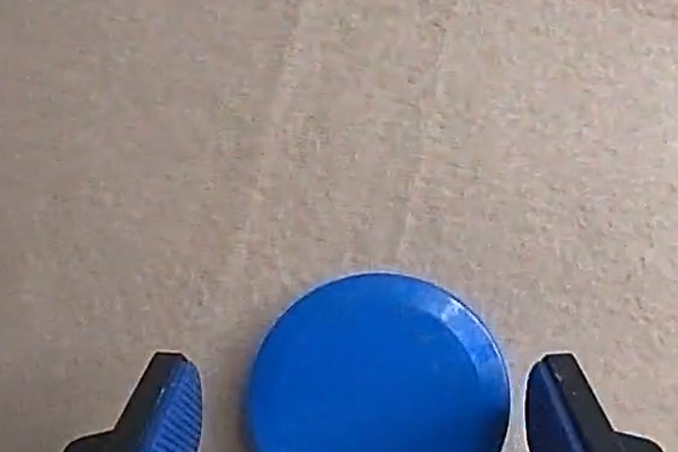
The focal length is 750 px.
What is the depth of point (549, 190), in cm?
15.1
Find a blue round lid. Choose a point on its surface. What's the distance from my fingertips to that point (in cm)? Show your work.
Where the fingertips would meet: at (365, 383), depth ≈ 12.9 cm
Blue round lid: at (380, 394), depth ≈ 13.1 cm
Forward = object depth - fingertip depth = 13.1 - 12.9 = 0.2 cm
Right of the fingertips ≈ 0.3 cm
Down from the fingertips ≈ 0.3 cm
Total distance = √(forward² + right² + down²) = √(0.2² + 0.3² + 0.3²) = 0.5 cm
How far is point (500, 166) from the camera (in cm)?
15.3
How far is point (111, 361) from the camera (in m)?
0.149
